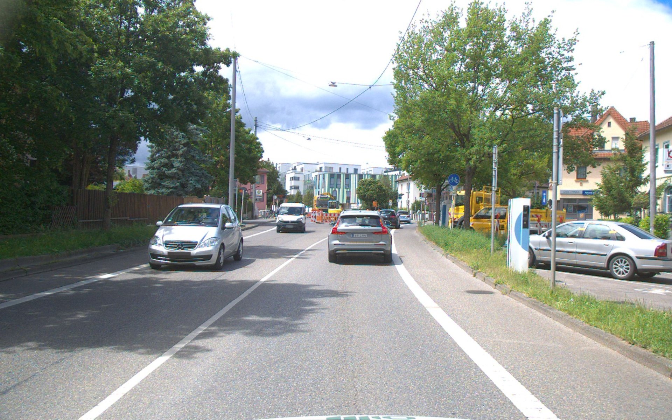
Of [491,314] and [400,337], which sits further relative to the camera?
[491,314]

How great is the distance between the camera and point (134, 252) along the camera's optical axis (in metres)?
18.1

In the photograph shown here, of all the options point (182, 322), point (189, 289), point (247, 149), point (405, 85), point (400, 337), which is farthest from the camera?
point (247, 149)

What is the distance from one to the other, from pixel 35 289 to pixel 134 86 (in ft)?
26.2

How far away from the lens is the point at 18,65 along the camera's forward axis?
1433 cm

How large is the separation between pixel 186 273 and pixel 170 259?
3.55 feet

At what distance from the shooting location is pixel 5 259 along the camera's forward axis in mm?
12164

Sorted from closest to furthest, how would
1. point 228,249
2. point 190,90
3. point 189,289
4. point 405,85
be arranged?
point 189,289 → point 228,249 → point 190,90 → point 405,85

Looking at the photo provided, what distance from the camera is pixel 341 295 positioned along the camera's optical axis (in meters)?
10.2

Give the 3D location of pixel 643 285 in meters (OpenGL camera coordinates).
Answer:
(6.95, -1.74, -13.03)

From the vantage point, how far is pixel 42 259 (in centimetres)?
1345

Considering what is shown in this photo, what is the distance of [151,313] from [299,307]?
2.21 metres

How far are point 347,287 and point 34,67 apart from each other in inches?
597

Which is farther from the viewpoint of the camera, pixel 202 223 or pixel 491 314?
pixel 202 223

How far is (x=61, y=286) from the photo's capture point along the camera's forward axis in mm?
10850

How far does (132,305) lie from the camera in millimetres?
8915

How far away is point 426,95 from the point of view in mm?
25209

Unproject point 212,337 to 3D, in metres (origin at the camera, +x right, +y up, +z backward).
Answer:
(-1.53, -1.48, -6.73)

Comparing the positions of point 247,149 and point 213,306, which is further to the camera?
point 247,149

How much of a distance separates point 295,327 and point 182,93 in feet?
44.1

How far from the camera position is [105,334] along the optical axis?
689cm

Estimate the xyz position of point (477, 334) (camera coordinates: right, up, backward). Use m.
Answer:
(1.73, -1.54, -7.15)

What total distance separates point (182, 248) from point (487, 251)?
327 inches
